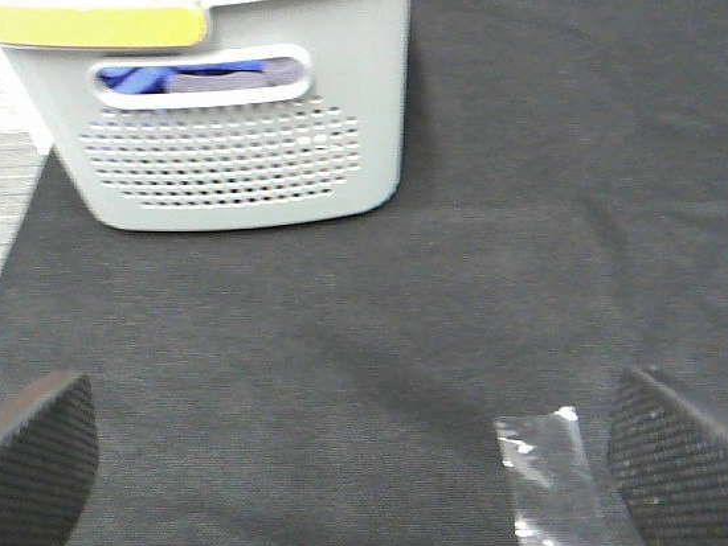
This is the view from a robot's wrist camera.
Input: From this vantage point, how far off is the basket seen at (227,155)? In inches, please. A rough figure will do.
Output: The camera is 16 inches from the basket seen at (227,155).
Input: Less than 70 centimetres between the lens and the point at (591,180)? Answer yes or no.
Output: Yes
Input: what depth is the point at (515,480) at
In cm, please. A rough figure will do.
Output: Estimated at 36 centimetres.
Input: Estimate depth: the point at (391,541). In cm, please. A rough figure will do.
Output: I'd say 34 centimetres.
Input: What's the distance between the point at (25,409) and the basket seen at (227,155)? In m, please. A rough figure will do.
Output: The distance is about 0.33 metres.
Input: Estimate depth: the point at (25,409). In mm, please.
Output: It's about 99 millimetres away.
